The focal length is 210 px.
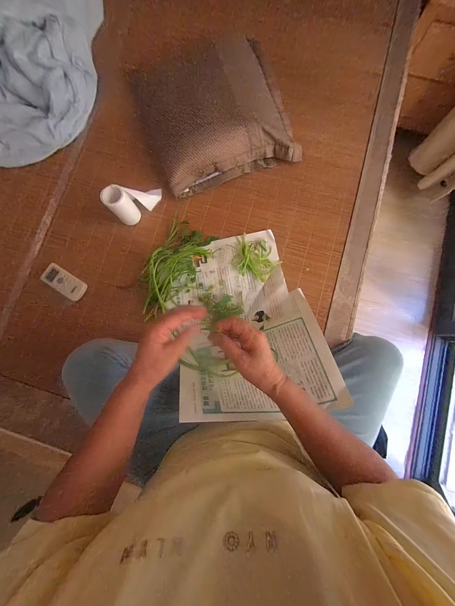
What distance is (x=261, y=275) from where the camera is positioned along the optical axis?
57.5 centimetres

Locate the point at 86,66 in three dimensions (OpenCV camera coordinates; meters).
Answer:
(-0.459, -0.772, 0.697)

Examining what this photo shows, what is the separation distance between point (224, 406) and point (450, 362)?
3.750 feet

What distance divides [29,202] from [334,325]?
95.1 centimetres

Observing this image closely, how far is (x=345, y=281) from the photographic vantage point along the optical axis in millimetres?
565

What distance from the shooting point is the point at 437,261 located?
3.296 feet

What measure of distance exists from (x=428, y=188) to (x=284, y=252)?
0.963 metres

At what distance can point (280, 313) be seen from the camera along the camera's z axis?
52.1cm

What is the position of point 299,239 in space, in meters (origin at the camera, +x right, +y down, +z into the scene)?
(0.196, -0.173, 0.581)

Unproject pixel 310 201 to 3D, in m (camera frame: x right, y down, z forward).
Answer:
(0.231, -0.282, 0.595)

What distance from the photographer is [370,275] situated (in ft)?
3.737

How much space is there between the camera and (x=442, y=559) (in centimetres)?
18.0

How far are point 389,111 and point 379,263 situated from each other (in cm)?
67.0

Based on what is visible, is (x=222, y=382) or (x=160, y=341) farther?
(x=222, y=382)

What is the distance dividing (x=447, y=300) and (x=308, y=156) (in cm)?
101.0

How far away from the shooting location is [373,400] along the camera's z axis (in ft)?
1.510

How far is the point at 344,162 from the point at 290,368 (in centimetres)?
61.0

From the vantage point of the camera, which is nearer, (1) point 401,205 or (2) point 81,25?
(2) point 81,25

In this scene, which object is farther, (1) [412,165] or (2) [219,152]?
(1) [412,165]

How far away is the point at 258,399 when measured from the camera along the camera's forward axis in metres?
0.436

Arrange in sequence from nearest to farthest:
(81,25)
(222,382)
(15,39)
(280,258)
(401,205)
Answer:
(222,382) < (280,258) < (15,39) < (81,25) < (401,205)

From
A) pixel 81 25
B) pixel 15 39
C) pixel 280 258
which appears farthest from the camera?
pixel 81 25

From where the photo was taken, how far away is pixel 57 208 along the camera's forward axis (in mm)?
664
